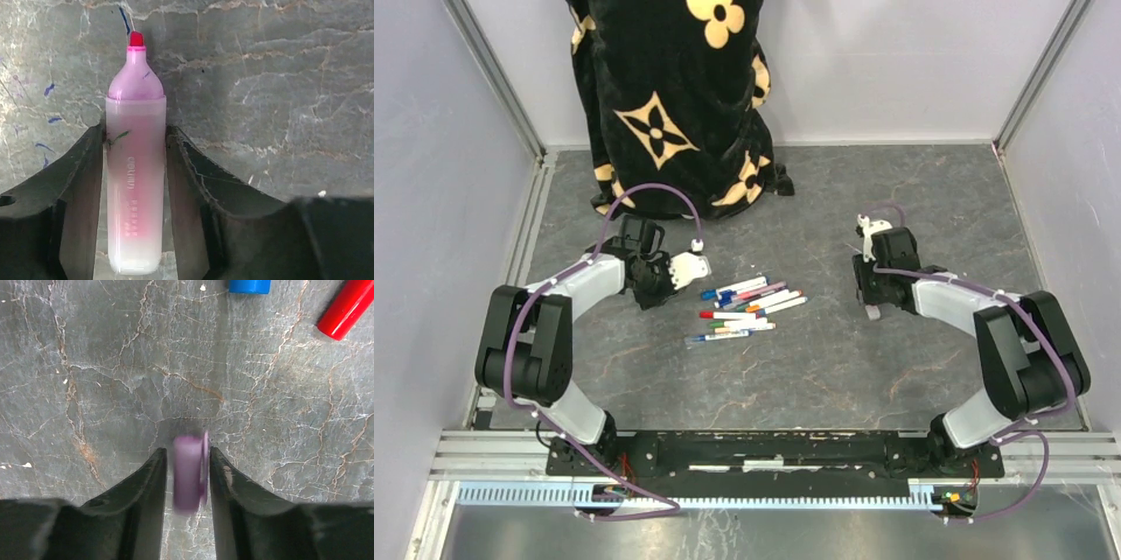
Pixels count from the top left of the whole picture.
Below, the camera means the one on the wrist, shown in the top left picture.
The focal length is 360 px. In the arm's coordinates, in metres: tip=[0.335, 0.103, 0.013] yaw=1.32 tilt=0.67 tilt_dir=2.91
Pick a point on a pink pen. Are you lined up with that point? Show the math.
Pink pen: pixel (135, 167)
Where the gripper would land if lowered vertically: (135, 133)
Error right in the image ≈ 0.001 m
Error up in the image ≈ -0.010 m
Image right, in the arm's axes = (cos(yaw), sin(yaw)) = (cos(1.32), sin(1.32)) = (0.248, 0.969)
Image up, in the arm's axes = (-sin(yaw), cos(yaw)) = (-0.969, 0.248)
Move = error right × image right + error up × image up = 0.001 × (0.248, 0.969) + (-0.010) × (-0.969, 0.248) = (0.010, -0.002) m
Target = tip + move = (0.335, 0.103) + (0.010, -0.002) = (0.345, 0.101) m
Length of the move = √(0.010² + (-0.002)²) = 0.010 m
Lined up (within 0.02 m)? 0.010 < 0.02, so yes
